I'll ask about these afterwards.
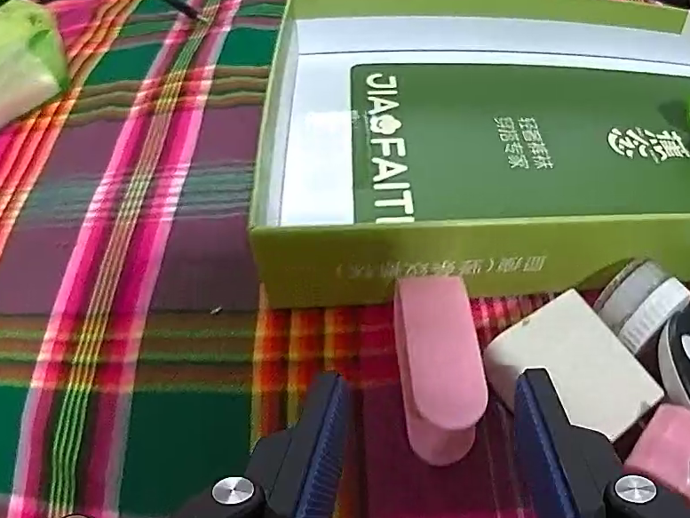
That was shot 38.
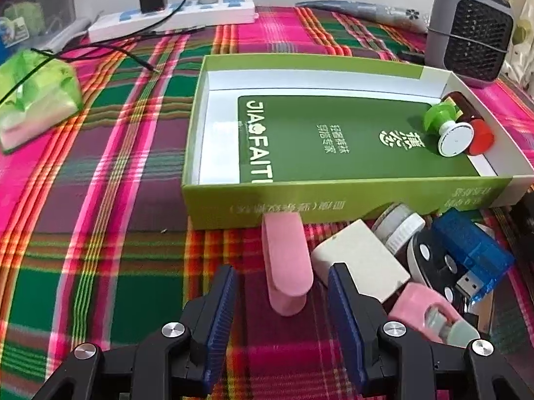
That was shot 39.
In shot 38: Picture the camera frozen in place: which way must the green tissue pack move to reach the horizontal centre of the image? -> right
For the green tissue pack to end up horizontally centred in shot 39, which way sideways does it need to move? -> right
